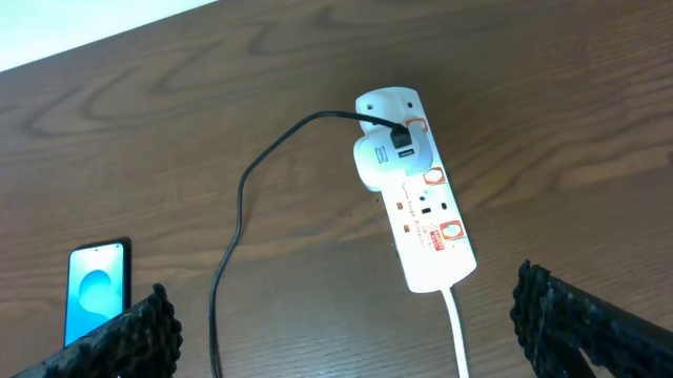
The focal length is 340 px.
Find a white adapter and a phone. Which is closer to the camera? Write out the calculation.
White adapter: at (403, 172), depth ≈ 30.1 cm
Phone: at (99, 261), depth ≈ 38.3 cm
Depths: 30.1 < 38.3
Closer to the camera: white adapter
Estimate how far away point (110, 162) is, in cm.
42.1
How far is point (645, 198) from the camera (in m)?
0.317
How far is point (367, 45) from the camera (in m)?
0.400
